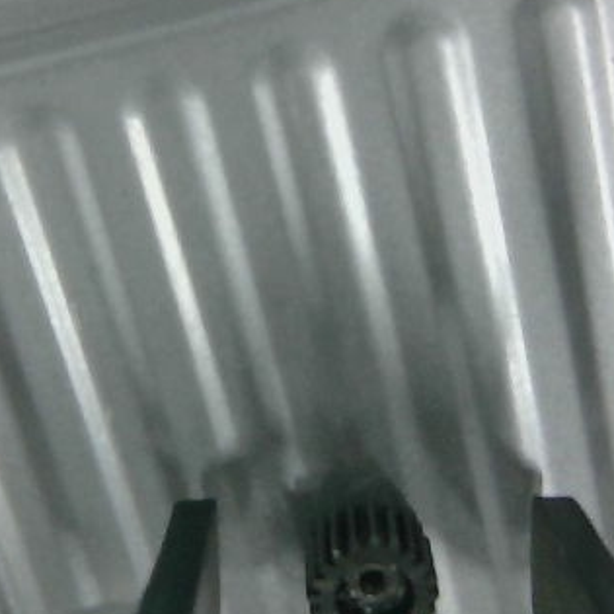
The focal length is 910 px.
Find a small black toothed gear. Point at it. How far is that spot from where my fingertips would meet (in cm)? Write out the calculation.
Where the fingertips would meet: at (372, 546), depth ≈ 16.0 cm
Small black toothed gear: at (369, 552), depth ≈ 14.5 cm
Forward = object depth - fingertip depth = 14.5 - 16.0 = -1.5 cm
Right of the fingertips ≈ -0.2 cm
Down from the fingertips ≈ -0.4 cm
Distance = √(forward² + right² + down²) = √((-1.5)² + (-0.2)² + (-0.4)²) = 1.6 cm
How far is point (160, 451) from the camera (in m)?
0.153
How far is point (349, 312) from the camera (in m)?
0.147
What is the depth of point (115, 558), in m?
0.158
